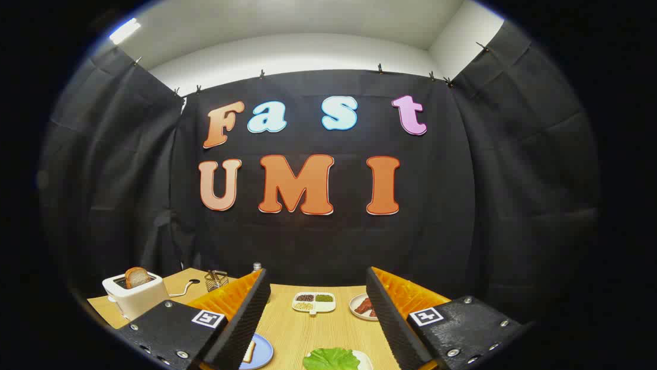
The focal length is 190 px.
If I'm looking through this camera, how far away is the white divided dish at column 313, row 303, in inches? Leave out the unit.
22.2
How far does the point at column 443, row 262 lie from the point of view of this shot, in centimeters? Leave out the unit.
80.2
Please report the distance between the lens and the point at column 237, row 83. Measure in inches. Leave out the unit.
41.5
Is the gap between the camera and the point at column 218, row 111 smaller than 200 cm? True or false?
true
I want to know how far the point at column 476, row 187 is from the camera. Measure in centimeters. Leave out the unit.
84.8
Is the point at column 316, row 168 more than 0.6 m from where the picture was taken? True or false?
true
